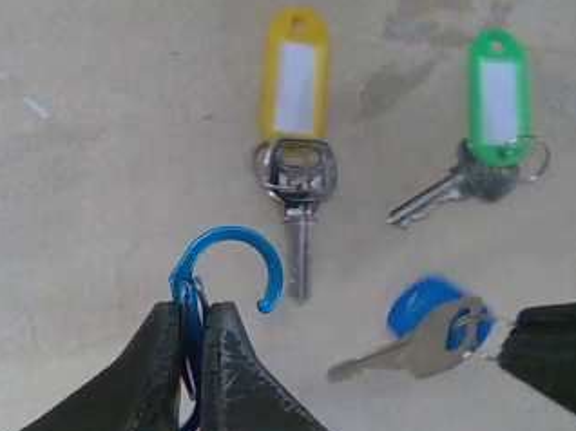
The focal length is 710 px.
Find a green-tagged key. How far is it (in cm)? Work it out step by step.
Location: (499, 64)
Opposite edges: (500, 31), (500, 165)
Size in pixels = 165 - 31 = 134 px
True size ≈ 4.8 cm
Distance = focal length · true size / size in pixels = 710 · 4.8 / 134 = 25.4 cm
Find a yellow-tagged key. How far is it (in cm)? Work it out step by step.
Location: (296, 42)
Opposite edges: (291, 138), (300, 10)
Size in pixels = √((300 - 291)² + (138 - 10)²) = 128 px
True size ≈ 4.3 cm
Distance = focal length · true size / size in pixels = 710 · 4.3 / 128 = 23.9 cm
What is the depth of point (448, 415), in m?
0.24
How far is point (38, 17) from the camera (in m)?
0.22
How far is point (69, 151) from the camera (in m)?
0.22
